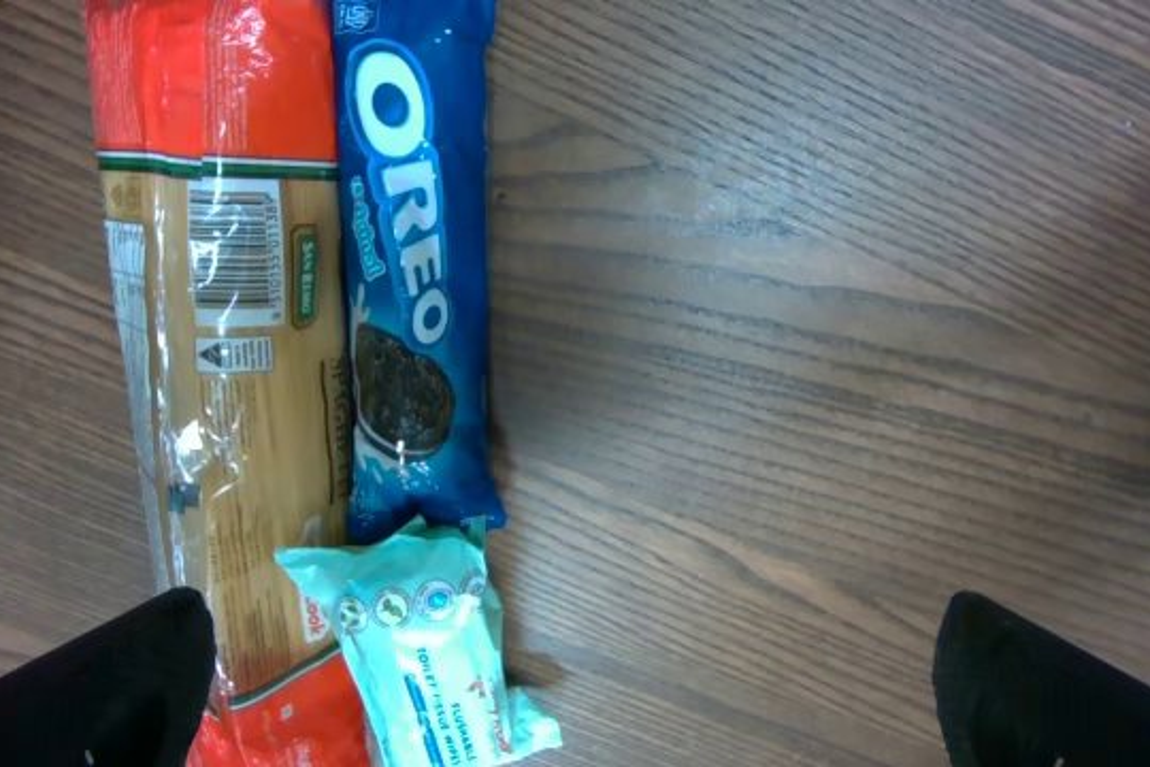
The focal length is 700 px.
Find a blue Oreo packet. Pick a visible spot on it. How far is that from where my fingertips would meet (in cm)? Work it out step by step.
Where the fingertips would meet: at (558, 630), depth ~ 9.5 cm
Blue Oreo packet: at (407, 41), depth ~ 19.9 cm
Ahead = object depth - fingertip depth = 19.9 - 9.5 = 10.4 cm
Right of the fingertips ~ -4.5 cm
Down from the fingertips ~ -13.3 cm
Straight-line distance = sqrt(ahead**2 + right**2 + down**2) = sqrt(10.4**2 + (-4.5)**2 + (-13.3)**2) = 17.5 cm
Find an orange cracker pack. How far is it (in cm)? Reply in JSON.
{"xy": [209, 67], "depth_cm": 19.1}
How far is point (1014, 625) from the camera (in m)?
0.08
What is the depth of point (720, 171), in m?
0.24
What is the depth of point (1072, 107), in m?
0.23
